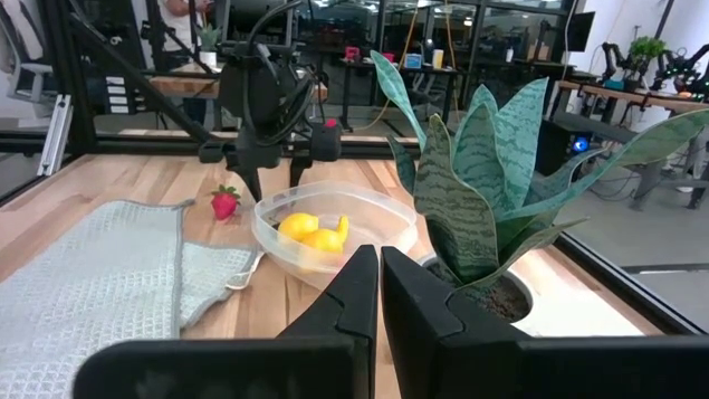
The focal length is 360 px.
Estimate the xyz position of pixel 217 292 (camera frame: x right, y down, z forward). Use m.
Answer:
(-0.131, 0.089, 0.346)

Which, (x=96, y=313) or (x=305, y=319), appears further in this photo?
(x=96, y=313)

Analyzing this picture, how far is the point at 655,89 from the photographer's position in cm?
292.8

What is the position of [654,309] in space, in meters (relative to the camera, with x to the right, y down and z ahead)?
(0.307, 0.112, 0.370)

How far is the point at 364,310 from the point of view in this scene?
67mm

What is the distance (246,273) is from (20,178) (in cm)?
44.6

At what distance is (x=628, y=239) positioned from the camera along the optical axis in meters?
2.517

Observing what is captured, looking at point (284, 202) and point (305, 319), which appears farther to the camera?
point (284, 202)

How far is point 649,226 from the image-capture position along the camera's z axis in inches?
107.77

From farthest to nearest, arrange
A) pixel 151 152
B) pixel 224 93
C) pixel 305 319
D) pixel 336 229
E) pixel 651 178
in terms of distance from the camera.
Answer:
pixel 651 178 > pixel 151 152 > pixel 336 229 > pixel 224 93 > pixel 305 319

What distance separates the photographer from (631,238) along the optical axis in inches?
99.99

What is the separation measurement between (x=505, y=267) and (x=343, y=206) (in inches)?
11.29

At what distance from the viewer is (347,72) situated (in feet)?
13.585

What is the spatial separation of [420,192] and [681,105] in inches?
132.66

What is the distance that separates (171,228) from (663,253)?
2.985m

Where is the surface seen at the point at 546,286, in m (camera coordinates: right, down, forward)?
(0.217, 0.098, 0.409)

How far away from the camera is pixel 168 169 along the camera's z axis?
631 millimetres

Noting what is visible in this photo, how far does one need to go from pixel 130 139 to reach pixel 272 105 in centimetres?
48.5

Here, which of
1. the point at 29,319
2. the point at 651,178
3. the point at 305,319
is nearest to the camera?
the point at 305,319

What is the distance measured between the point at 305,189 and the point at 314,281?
152 mm

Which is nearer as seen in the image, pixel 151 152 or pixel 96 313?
pixel 96 313

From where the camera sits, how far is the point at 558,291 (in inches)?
15.84

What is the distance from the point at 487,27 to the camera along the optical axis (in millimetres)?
3885
